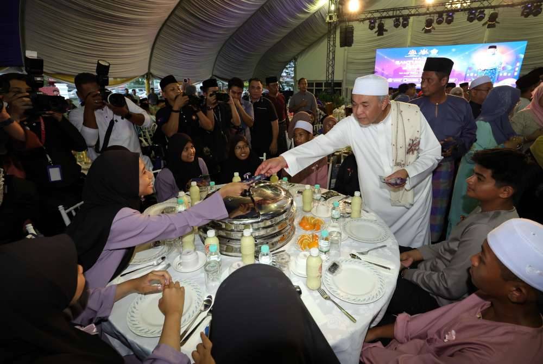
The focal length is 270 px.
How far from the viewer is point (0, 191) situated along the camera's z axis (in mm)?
2170

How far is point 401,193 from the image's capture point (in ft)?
8.08

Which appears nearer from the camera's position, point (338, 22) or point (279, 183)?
point (279, 183)

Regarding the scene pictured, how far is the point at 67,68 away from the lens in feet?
25.0

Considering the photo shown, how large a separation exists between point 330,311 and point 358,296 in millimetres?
170

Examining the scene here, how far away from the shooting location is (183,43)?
1094 centimetres

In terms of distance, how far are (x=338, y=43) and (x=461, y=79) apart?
780 centimetres

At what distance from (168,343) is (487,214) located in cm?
192

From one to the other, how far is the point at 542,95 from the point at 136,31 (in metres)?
9.97

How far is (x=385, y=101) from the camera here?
2373mm

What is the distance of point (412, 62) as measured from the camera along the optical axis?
48.5ft

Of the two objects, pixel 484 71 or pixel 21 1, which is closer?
pixel 21 1

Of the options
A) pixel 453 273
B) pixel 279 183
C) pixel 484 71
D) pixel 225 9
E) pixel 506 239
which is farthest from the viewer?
pixel 484 71

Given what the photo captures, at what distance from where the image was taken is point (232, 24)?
11.8 m

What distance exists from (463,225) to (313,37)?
18432 millimetres

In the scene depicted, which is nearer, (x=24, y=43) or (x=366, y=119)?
(x=366, y=119)

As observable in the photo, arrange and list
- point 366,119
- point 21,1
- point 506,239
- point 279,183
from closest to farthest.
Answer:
point 506,239 < point 366,119 < point 279,183 < point 21,1

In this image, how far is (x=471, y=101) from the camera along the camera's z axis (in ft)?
15.1

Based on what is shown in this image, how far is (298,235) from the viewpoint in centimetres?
194

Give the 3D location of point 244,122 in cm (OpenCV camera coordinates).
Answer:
(-47, -102, 470)

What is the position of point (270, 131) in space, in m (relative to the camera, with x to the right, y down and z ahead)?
(-0.02, -0.91, 4.95)

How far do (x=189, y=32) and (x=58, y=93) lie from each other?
9.15 metres

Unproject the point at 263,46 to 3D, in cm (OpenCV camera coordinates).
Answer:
(-45, -763, 1552)
